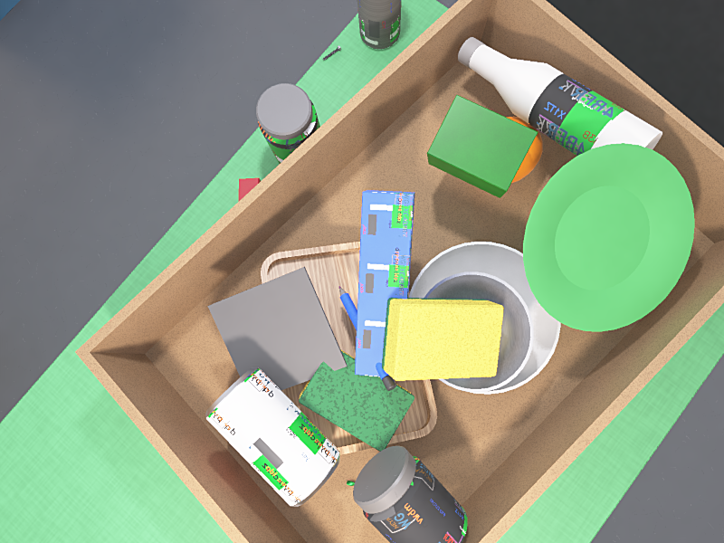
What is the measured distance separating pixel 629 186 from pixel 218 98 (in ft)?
4.271

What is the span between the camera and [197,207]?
0.653m

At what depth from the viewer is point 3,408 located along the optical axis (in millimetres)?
1398

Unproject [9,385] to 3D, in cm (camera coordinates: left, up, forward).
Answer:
(96.3, -31.0, 140.8)

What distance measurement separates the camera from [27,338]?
142.8cm

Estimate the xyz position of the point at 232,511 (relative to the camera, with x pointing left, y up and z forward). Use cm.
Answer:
(12.3, -22.8, 48.9)

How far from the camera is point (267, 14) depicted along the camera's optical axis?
5.133 feet

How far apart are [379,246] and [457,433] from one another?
0.816 feet

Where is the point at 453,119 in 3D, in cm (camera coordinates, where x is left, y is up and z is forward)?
(-9.1, 15.0, 51.0)

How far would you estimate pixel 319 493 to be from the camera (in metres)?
0.584

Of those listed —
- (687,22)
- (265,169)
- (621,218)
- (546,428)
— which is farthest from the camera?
(687,22)

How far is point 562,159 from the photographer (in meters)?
0.637

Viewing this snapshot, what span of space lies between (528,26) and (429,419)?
1.483 feet

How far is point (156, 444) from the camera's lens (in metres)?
0.488

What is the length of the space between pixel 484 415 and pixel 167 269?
38.2 centimetres

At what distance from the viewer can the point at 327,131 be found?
53.4 centimetres

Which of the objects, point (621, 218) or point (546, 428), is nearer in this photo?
point (621, 218)

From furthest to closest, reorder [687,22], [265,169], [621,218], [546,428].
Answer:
[687,22]
[265,169]
[546,428]
[621,218]

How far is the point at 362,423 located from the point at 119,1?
164.8 cm

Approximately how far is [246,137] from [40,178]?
2.026 feet

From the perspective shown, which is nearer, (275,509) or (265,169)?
(275,509)

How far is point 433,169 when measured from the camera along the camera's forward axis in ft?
2.111
